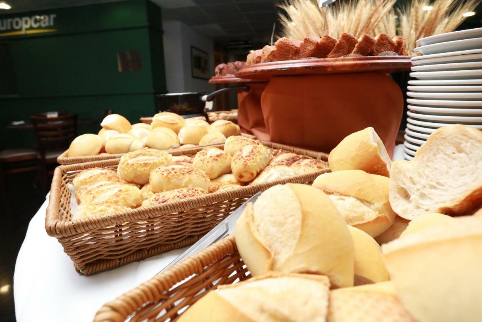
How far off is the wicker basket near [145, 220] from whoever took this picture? Around 42.8 cm.
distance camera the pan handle Roughly 85.2 cm from the viewpoint.
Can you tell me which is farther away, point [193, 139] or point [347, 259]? I'd go with point [193, 139].
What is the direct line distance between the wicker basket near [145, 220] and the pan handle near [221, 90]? approx 49.8 cm
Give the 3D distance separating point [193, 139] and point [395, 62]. Looks like 43.8 cm.
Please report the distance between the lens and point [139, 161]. Somewhere near 56.2 cm.
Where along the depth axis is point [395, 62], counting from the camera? About 56.1 cm.
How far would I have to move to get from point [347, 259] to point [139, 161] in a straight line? Approximately 37.8 cm.
